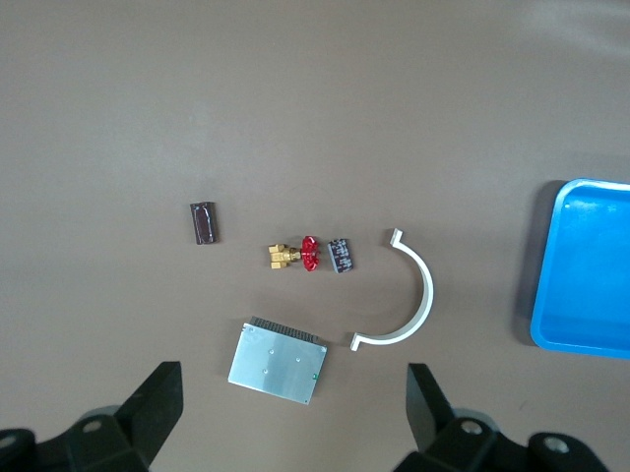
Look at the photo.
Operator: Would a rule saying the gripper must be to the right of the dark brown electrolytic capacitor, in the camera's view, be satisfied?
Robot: Yes
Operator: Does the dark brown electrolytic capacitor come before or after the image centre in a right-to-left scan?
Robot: After
